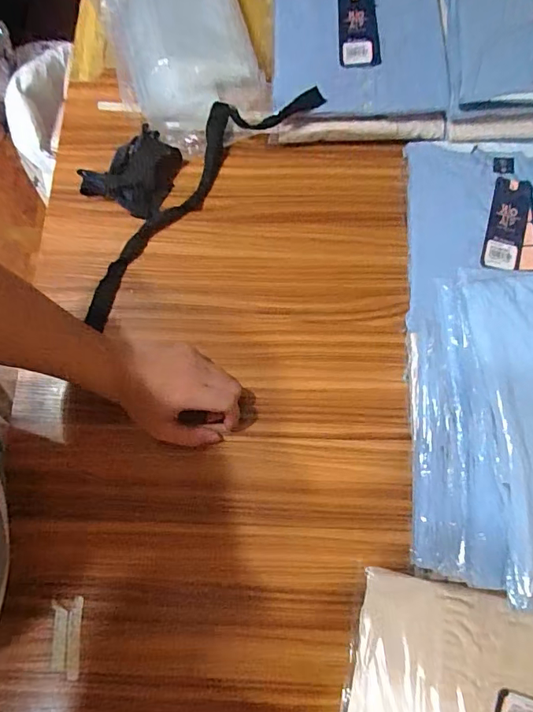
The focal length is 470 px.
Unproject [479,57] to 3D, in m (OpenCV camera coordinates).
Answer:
(0.246, -0.339, 0.573)

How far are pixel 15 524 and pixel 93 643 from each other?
14.7 centimetres

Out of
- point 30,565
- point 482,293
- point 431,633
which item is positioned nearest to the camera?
point 482,293

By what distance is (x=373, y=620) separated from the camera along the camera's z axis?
16.61 inches

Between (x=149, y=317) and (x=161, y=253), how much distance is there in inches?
3.20

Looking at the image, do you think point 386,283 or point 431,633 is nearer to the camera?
point 431,633

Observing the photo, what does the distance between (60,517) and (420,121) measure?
612mm

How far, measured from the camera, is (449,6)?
60.9 centimetres

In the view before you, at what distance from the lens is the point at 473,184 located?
57.0cm

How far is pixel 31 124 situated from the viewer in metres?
1.017

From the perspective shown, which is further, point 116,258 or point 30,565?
point 116,258

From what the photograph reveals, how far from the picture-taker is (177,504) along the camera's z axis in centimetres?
48.6

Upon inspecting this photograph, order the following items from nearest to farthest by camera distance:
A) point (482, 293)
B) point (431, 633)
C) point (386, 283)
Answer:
point (482, 293) < point (431, 633) < point (386, 283)

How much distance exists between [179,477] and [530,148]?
0.566 m

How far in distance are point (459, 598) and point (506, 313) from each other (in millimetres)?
263

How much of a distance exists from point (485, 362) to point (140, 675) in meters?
0.434

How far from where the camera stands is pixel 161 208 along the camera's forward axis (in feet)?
1.935

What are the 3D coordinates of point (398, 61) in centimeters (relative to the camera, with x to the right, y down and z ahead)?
(15.8, -34.4, 59.2)

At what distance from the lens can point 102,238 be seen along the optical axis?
0.587m

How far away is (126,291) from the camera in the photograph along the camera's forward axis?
1.850ft

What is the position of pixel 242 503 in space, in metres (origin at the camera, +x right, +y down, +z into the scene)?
(-0.026, 0.161, 0.487)

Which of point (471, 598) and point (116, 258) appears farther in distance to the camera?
point (116, 258)

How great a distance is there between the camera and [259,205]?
1.957 feet
